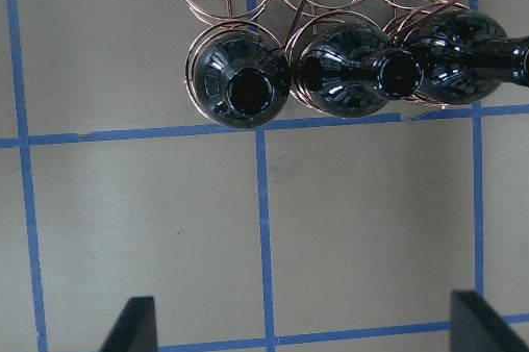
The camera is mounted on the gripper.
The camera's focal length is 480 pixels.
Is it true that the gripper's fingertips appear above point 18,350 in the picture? Yes
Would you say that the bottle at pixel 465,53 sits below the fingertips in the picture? No
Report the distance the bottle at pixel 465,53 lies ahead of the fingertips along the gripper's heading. 176 mm
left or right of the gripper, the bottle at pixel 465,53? Right
